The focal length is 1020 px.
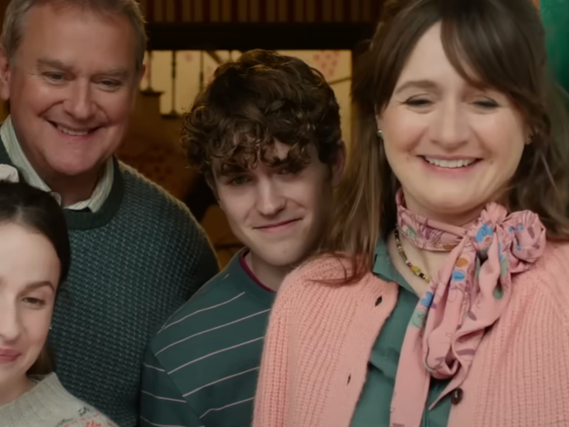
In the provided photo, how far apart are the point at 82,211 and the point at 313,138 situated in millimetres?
350

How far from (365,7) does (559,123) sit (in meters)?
1.71

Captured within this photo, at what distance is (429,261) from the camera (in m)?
1.16

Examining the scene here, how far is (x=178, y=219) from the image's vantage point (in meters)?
1.61

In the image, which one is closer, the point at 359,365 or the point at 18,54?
the point at 359,365

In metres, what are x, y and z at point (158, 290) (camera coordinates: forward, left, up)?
(1.52, 0.19, -0.12)

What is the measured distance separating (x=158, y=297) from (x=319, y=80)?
15.8 inches

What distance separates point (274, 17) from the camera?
9.00 feet

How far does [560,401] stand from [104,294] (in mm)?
684

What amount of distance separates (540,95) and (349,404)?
39cm

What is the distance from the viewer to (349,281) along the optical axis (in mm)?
1190

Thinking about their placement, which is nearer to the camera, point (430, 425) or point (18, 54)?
point (430, 425)

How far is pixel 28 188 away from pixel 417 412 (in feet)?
1.74

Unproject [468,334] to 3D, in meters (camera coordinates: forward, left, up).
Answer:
(1.06, -0.19, -0.12)

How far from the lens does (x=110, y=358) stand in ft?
4.79

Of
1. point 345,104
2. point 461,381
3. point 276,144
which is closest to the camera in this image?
point 461,381

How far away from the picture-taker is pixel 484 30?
3.51ft

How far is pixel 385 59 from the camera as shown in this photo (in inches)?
43.7

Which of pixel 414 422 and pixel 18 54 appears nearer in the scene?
pixel 414 422

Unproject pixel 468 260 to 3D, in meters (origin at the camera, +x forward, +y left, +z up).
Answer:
(1.09, -0.19, -0.05)

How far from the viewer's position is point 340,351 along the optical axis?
1.13 m

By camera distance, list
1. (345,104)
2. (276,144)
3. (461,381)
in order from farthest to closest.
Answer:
(345,104), (276,144), (461,381)

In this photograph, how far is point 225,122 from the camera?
1405mm
